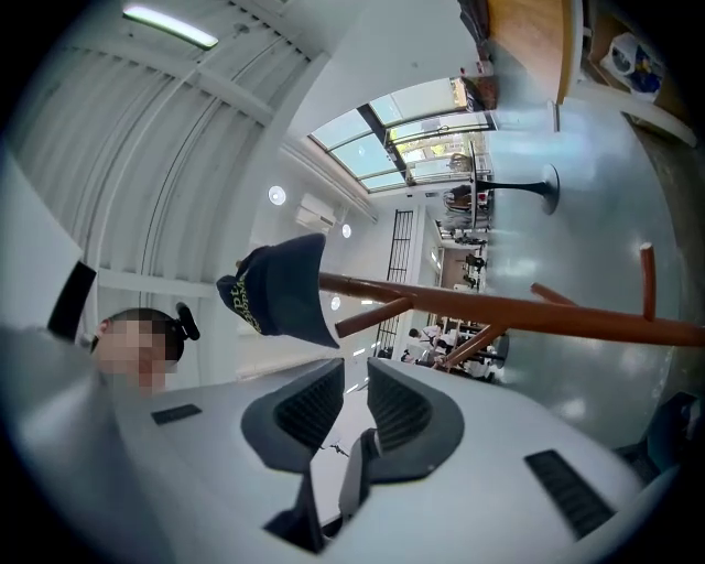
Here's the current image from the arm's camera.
[INFO] measured depth of the point at <266, 231>: 4.45 m.
[INFO] measured depth of the point at <240, 203>: 1.31 m.
[INFO] measured depth of the point at <338, 159>: 4.88 m.
